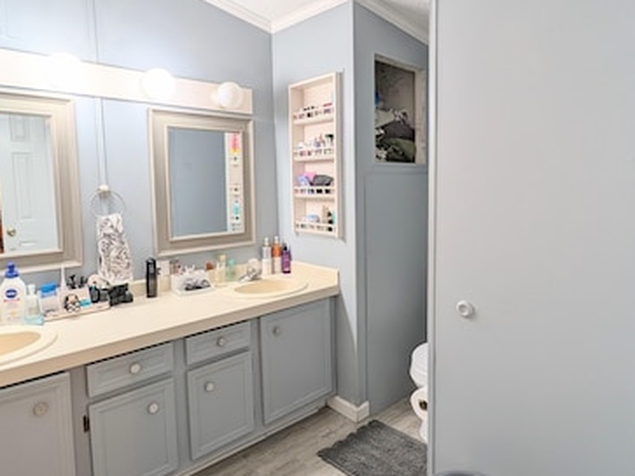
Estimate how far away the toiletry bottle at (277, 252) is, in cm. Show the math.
Endpoints: (276, 235), (276, 273)
True size ≈ 24.2 cm
Apparent size = 273 - 235 = 38 px
Focal length ≈ 420 px
Depth = focal length · true size / apparent size = 420 · 24.2 / 38 = 267.5 cm
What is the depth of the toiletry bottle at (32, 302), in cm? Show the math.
Endpoints: (34, 284), (31, 324)
True size ≈ 17.6 cm
Apparent size = √((34 - 31)² + (324 - 284)²) = 40 px
Depth = focal length · true size / apparent size = 420 · 17.6 / 40 = 184.8 cm
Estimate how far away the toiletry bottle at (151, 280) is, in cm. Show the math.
Endpoints: (151, 257), (151, 298)
True size ≈ 21.2 cm
Apparent size = 298 - 257 = 41 px
Depth = focal length · true size / apparent size = 420 · 21.2 / 41 = 217.2 cm
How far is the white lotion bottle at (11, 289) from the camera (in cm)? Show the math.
Endpoints: (13, 262), (12, 324)
True size ≈ 26.1 cm
Apparent size = √((13 - 12)² + (324 - 262)²) = 62 px
Depth = focal length · true size / apparent size = 420 · 26.1 / 62 = 176.8 cm
